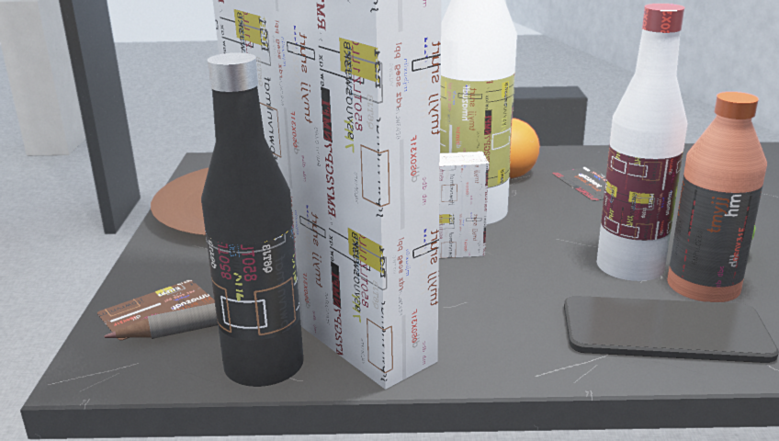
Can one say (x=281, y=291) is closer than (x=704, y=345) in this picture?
Yes

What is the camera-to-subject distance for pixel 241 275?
523 mm

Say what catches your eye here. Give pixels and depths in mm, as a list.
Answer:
- card (154, 305): 664 mm
- bottle (645, 155): 639 mm

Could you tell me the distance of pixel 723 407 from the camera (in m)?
0.549

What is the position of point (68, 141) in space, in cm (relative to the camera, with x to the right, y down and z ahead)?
(-133.3, -33.0, 324.7)

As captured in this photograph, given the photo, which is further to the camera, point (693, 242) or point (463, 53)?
point (463, 53)

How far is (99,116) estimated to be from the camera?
244.8 centimetres

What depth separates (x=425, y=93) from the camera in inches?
19.18

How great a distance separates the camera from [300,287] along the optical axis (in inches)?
24.08

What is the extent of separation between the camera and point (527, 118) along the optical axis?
272.5cm

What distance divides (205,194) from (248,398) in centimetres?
14.9

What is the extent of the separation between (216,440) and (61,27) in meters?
2.201

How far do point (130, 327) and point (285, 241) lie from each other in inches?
6.67

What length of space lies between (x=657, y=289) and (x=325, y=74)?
1.173 feet

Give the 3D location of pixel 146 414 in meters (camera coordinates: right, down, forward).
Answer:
(-0.171, 0.137, 0.549)

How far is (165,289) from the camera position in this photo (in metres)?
0.687

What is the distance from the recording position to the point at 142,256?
0.746m

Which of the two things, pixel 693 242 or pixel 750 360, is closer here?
pixel 750 360
